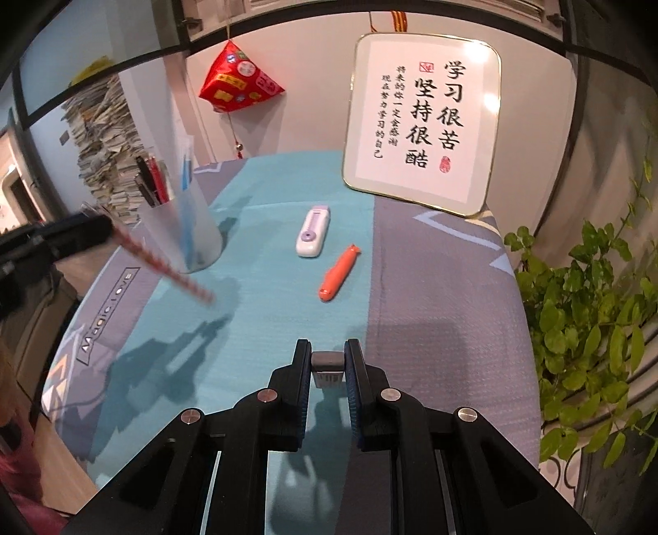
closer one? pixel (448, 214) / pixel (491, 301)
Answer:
Pixel (491, 301)
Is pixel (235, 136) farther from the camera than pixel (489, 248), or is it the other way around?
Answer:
Pixel (235, 136)
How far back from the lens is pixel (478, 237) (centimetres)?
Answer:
Approx. 24.9 cm
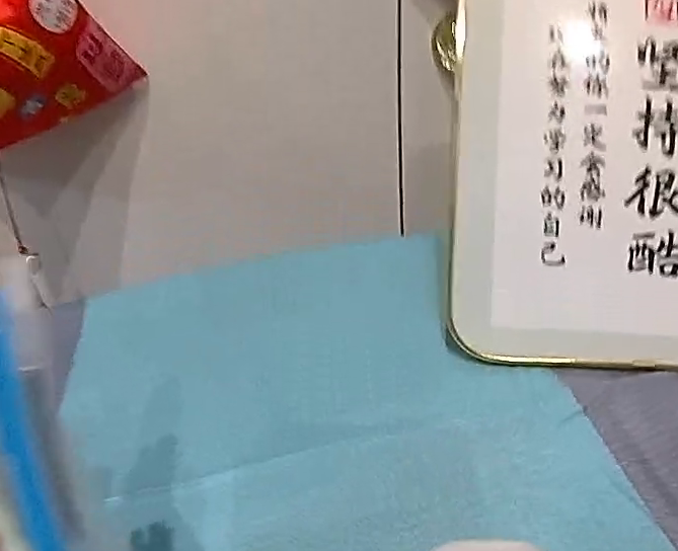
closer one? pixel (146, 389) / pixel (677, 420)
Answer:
Pixel (677, 420)
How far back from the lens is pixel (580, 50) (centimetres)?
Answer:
Approx. 27.3 cm
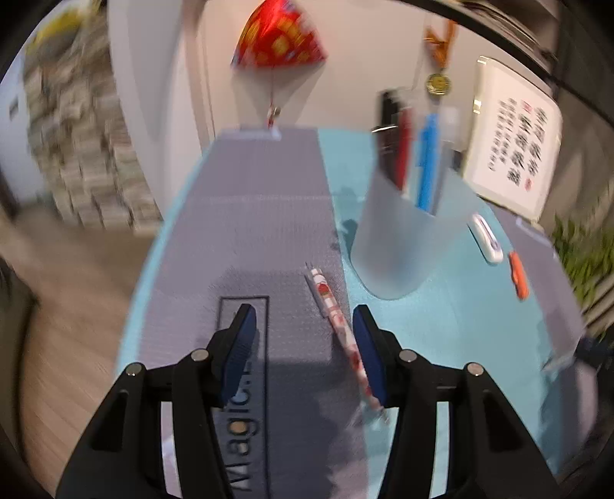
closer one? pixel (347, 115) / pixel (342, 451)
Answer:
Pixel (342, 451)
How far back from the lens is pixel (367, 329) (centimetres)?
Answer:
Approx. 9.4 cm
